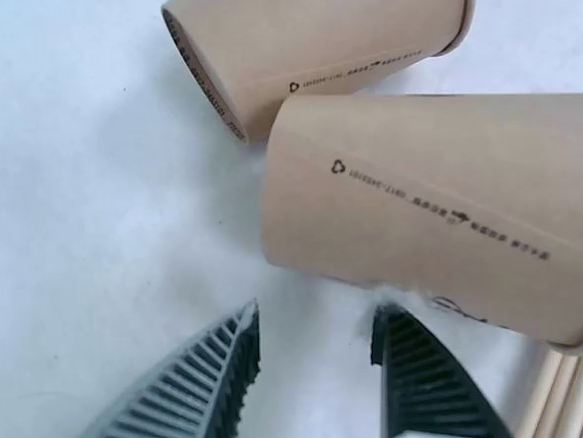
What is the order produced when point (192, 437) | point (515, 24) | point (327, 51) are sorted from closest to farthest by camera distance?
point (192, 437), point (327, 51), point (515, 24)

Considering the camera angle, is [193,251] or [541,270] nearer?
[541,270]

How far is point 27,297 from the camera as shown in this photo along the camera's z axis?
144mm

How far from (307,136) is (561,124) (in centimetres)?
5.6

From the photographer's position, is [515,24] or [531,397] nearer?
[531,397]

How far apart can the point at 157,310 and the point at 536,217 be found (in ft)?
0.363

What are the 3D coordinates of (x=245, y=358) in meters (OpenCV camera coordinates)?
(-0.012, 0.035, 0.114)

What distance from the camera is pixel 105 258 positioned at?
14.9 centimetres

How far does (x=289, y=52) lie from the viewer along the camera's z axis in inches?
4.72

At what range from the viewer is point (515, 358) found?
14.5 cm

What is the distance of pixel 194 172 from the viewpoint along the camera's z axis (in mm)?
159

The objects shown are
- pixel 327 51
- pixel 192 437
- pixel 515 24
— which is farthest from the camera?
pixel 515 24

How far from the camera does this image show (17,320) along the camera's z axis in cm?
14.2

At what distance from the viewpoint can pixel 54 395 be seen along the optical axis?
0.136m

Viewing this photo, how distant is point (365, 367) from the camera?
0.475 ft

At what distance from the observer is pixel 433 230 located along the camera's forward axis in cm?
10.2

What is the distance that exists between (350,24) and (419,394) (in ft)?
0.312

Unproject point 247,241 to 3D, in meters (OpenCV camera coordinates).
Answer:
(-0.015, 0.008, 0.154)

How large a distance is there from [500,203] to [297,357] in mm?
79

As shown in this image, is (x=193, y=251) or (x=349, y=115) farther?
(x=193, y=251)

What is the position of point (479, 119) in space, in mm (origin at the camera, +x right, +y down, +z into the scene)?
(43, -23, 105)

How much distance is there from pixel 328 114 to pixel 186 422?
2.94 inches

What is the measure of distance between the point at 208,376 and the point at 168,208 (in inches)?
2.78
